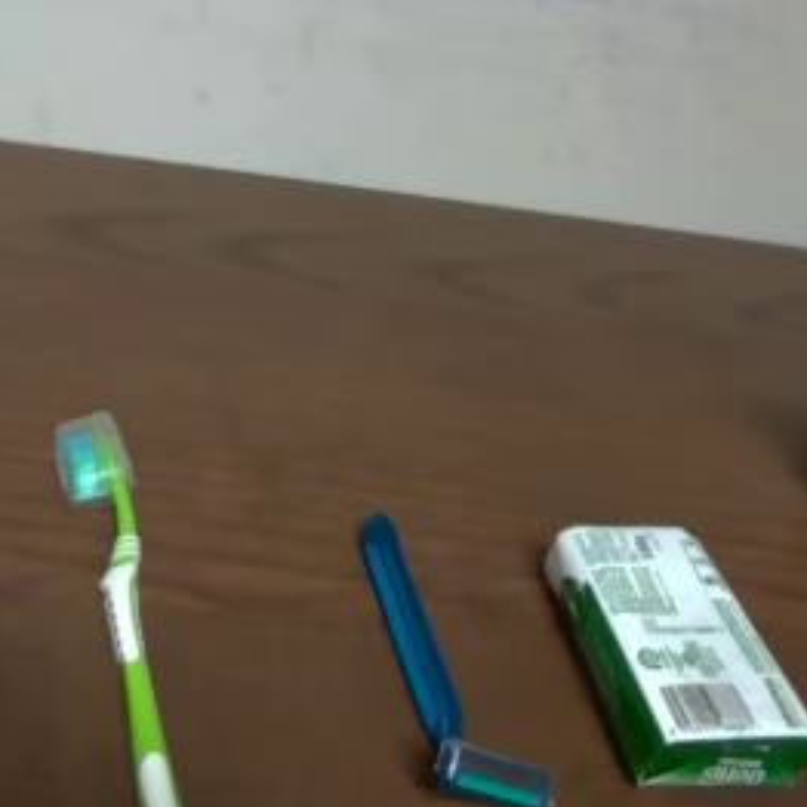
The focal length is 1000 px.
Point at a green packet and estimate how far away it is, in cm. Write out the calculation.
Location: (697, 700)
Opposite edges: (600, 529), (743, 784)
Span in the image = sqrt((743 - 600)^2 + (784 - 529)^2) = 292 px
Physical span: about 8.8 cm
Distance = focal length * physical span / span in the image = 1000 * 8.8 / 292 = 30.1 cm
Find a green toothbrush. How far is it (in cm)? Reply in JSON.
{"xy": [97, 469], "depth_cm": 34.5}
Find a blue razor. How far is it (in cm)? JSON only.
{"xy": [485, 777], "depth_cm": 27.3}
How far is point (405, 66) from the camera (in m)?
0.587
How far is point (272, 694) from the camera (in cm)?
29.5
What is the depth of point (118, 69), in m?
0.568
